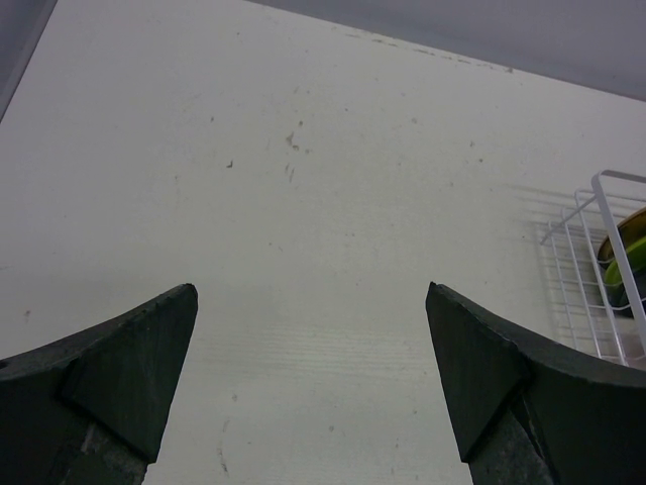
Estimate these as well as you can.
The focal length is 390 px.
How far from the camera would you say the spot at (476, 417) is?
99 mm
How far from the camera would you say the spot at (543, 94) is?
645 mm
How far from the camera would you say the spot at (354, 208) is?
461 mm
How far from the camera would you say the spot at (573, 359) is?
77 mm
